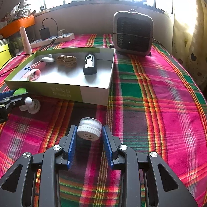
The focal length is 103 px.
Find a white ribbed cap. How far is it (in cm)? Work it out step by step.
Pixel: (88, 130)
Edge pixels: (78, 125), (101, 132)
Size in the image = √((101 − 78)² + (132 − 125)²) = 24 px
Actual size ≈ 2.6 cm
Distance from the camera = focal length × actual size ÷ size in the image = 103 × 2.6 ÷ 24 = 11.2 cm
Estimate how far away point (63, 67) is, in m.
0.24
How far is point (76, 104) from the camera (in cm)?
16.1
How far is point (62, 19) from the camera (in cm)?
46.7
